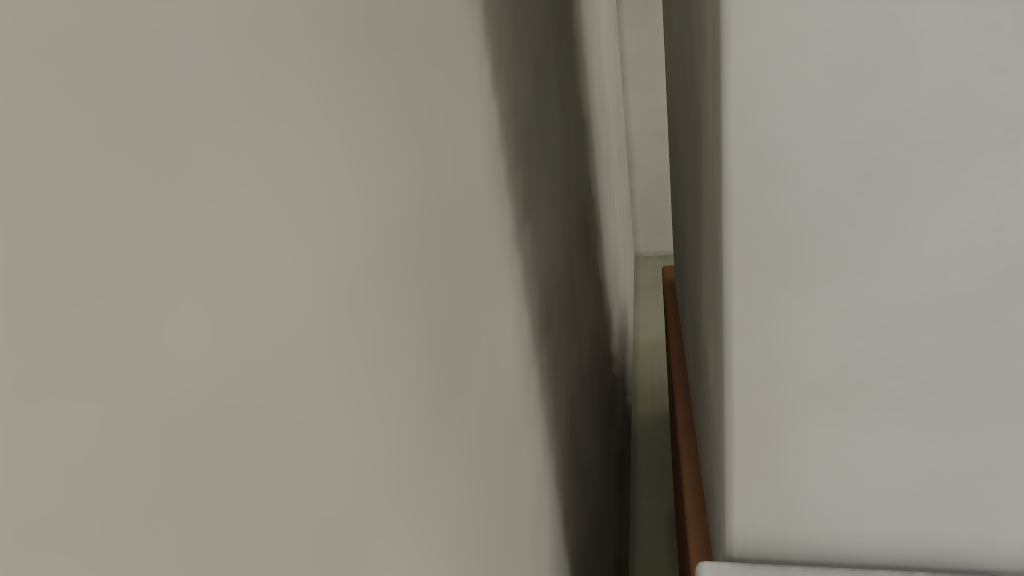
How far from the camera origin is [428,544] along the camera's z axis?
31.8cm

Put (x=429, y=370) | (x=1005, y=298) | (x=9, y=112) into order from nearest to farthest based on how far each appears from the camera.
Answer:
(x=9, y=112) < (x=429, y=370) < (x=1005, y=298)

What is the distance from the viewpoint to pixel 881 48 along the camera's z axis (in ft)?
1.250

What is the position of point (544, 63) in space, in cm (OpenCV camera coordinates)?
(4.4, -30.3, 79.3)

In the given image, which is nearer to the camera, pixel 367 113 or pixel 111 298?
pixel 111 298

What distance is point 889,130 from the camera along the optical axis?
0.399 metres

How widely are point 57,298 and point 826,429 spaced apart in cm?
53.8

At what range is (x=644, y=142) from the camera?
12.656 ft

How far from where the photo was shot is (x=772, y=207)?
17.12 inches

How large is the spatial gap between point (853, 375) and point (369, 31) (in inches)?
17.40

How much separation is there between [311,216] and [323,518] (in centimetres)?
11.5

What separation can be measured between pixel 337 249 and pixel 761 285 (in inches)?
13.60

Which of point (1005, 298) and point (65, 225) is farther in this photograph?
point (1005, 298)

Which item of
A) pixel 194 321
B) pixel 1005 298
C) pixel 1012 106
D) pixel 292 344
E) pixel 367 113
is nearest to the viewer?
pixel 194 321

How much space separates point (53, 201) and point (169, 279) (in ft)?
0.115

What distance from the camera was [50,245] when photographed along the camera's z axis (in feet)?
0.418

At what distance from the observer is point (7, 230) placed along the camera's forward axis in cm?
11.9

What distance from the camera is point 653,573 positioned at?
179.0 centimetres

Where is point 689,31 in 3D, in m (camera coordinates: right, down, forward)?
(0.194, -0.280, 0.641)

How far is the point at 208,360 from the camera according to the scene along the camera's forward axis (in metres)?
0.170

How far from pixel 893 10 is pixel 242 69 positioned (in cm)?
38.9

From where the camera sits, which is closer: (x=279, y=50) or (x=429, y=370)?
(x=279, y=50)

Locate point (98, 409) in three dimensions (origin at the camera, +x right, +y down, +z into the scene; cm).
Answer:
(-9.6, 2.8, 13.6)
